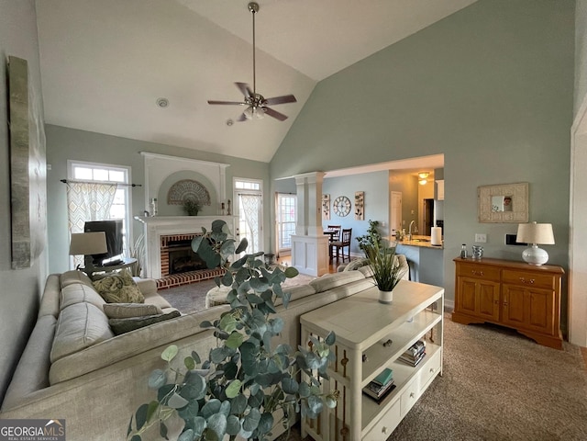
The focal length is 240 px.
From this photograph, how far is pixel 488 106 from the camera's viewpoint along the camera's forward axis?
127 inches

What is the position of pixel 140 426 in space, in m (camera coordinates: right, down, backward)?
(-0.41, 0.56, -0.64)

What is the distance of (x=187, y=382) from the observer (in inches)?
27.0

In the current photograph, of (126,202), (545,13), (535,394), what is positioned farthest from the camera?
(126,202)

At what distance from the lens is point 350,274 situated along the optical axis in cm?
221

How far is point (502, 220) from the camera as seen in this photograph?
3.17 metres

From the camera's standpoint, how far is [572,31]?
2.68 meters

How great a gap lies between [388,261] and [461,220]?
2.46 meters

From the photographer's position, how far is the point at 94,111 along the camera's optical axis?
3.95 m

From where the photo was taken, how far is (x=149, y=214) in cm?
477

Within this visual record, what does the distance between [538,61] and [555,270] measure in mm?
2479

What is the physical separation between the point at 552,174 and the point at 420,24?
110 inches

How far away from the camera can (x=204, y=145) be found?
5473 mm

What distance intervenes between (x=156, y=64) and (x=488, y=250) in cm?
561

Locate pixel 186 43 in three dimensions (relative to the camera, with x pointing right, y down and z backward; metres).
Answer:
(-1.62, -2.68, -3.61)

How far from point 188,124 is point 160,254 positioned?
269cm

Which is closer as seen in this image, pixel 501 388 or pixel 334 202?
pixel 501 388

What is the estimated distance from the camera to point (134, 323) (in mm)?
1317

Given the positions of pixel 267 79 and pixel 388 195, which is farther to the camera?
pixel 388 195

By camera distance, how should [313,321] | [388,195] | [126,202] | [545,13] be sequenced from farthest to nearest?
[388,195] → [126,202] → [545,13] → [313,321]

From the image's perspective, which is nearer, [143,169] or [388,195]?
[143,169]

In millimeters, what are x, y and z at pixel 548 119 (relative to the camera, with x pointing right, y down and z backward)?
(3027, -1194, -2832)

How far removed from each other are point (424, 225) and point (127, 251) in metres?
8.16
